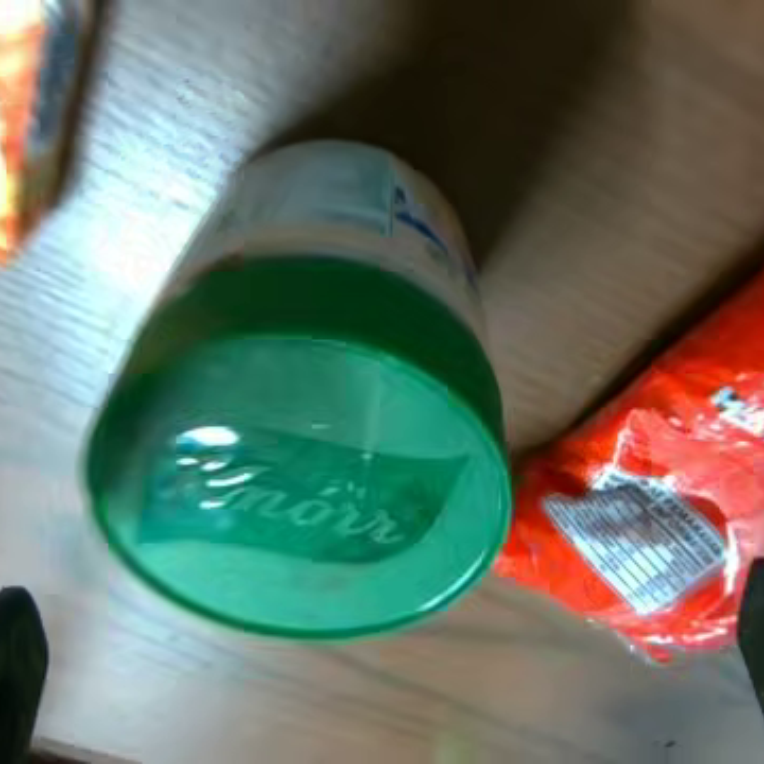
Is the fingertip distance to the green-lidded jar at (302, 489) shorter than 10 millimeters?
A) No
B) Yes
A
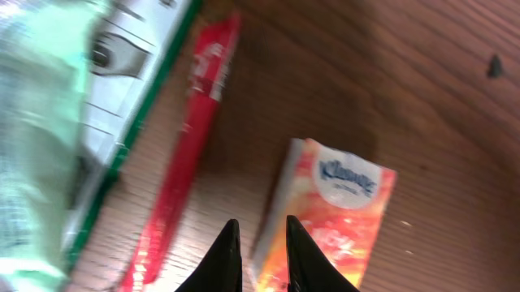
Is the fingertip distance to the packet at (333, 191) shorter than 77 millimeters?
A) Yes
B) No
A
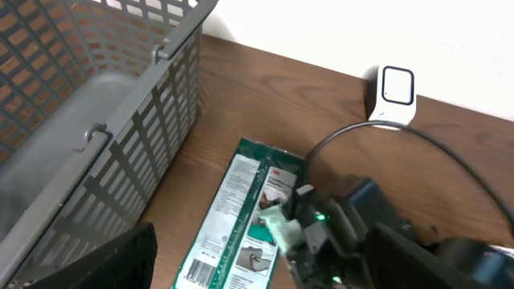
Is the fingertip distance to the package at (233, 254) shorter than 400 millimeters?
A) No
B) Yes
B
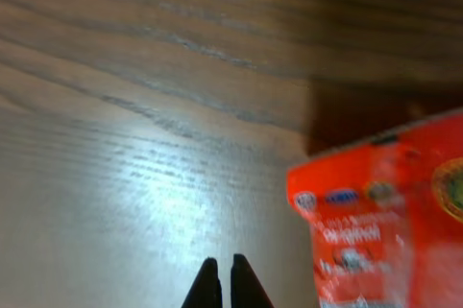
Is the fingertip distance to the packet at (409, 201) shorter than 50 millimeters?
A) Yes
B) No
B
